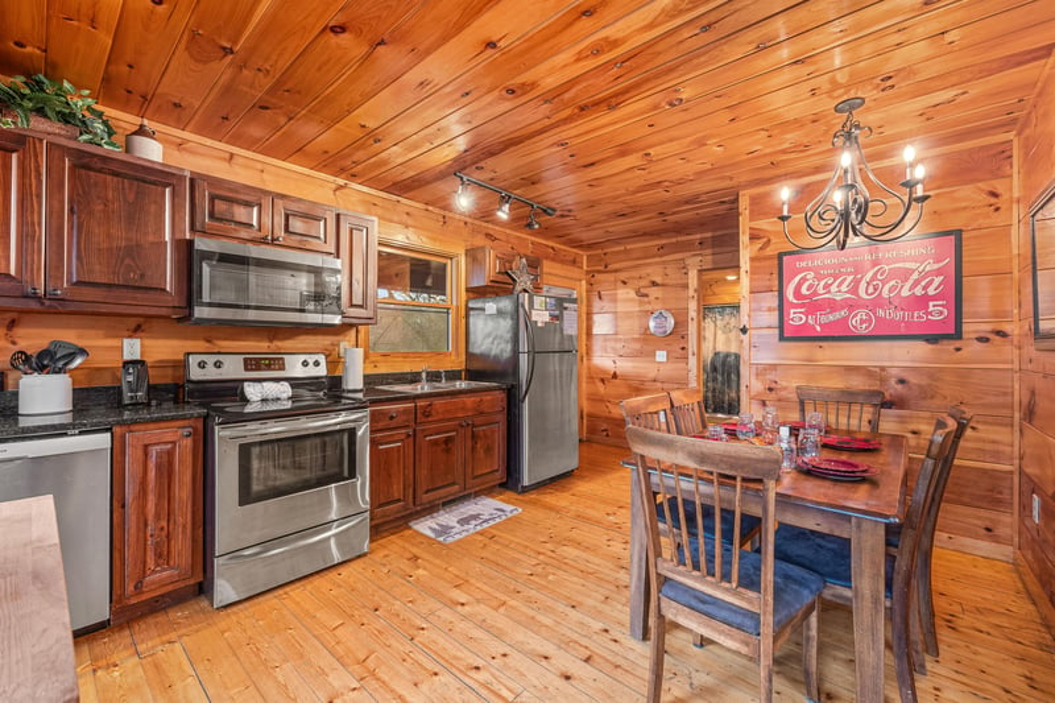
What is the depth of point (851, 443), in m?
2.13
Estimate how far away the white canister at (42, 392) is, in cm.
206.6
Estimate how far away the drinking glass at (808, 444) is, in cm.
194.4
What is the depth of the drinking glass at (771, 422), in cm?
228.3
